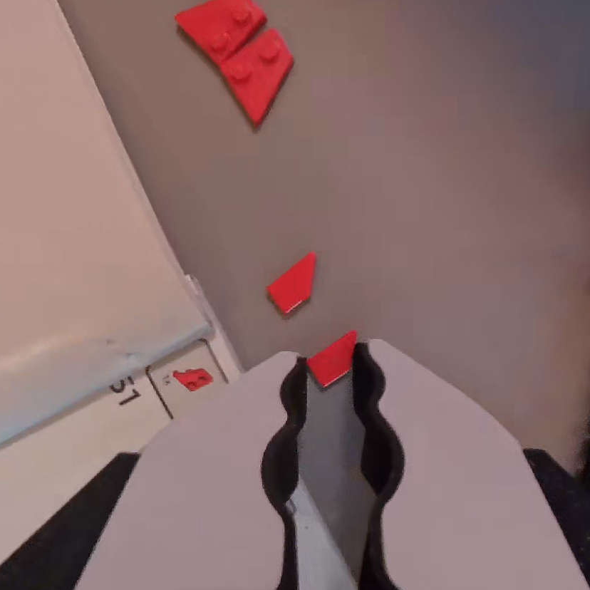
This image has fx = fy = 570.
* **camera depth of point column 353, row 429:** 14 centimeters
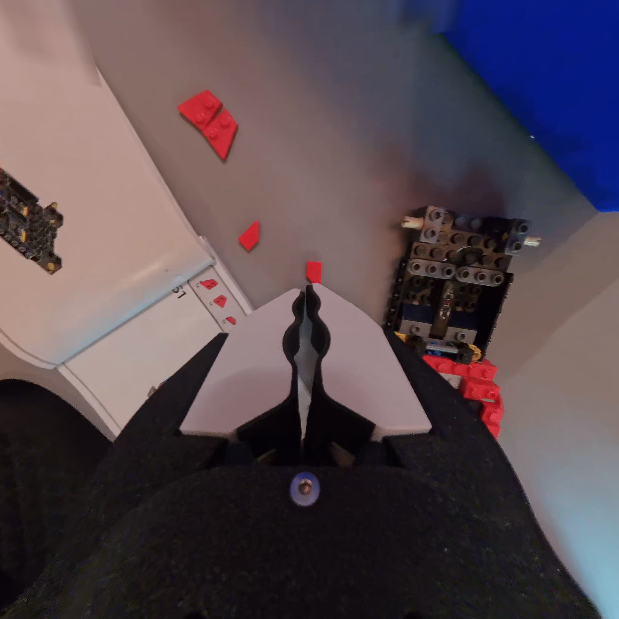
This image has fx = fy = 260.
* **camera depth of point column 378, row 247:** 14 centimeters
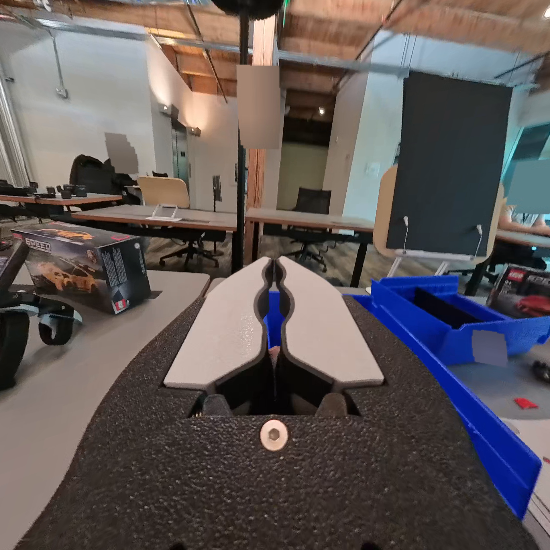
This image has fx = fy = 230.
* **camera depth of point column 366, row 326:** 8 centimeters
